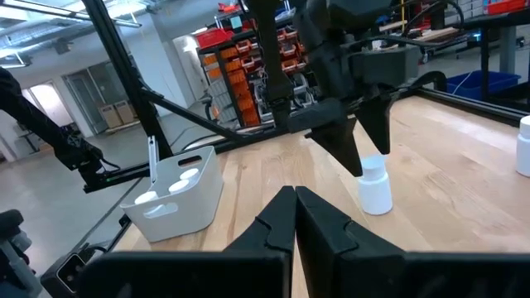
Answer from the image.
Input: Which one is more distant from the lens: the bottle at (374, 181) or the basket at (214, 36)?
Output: The basket.
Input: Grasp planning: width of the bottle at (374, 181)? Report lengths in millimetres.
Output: I'd say 39 mm.
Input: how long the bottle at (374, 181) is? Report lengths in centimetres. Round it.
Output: 8 cm end to end.
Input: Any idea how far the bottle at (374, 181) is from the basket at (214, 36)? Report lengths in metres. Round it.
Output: Straight line: 2.63 m.
